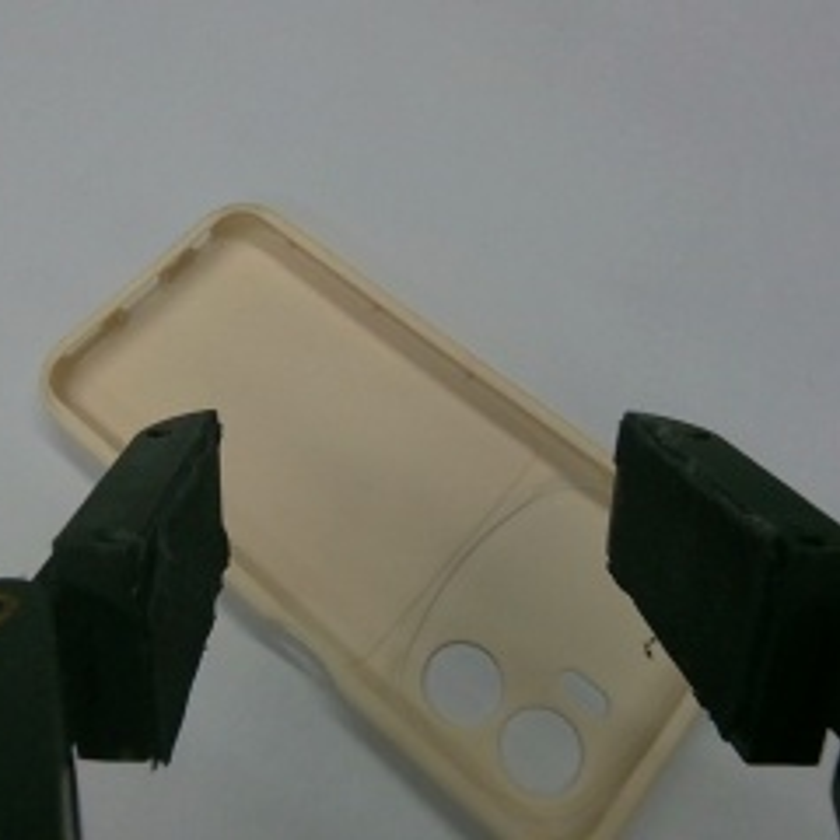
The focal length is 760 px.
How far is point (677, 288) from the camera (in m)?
0.205
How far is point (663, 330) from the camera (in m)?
0.200
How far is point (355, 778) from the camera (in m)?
0.159
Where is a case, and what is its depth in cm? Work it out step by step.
Pixel: (418, 491)
Opposite edges: (151, 266), (662, 759)
Size in the image = sqrt((662 - 151)^2 + (759 - 266)^2) = 710 px
True size ≈ 17.1 cm
Depth = focal length * true size / size in the image = 760 * 17.1 / 710 = 18.3 cm
